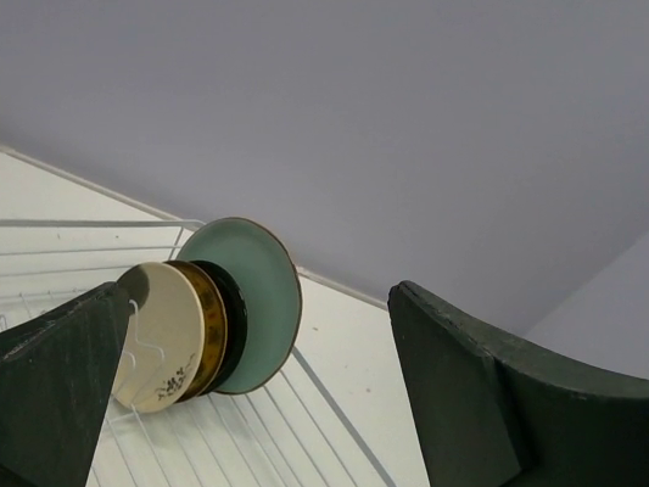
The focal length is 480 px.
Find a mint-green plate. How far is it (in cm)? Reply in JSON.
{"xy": [234, 242], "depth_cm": 54.6}
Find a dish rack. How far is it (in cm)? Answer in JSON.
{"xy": [275, 453], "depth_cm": 55.5}
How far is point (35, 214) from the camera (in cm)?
64.6
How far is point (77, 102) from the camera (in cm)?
70.6
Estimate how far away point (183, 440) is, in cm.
50.6
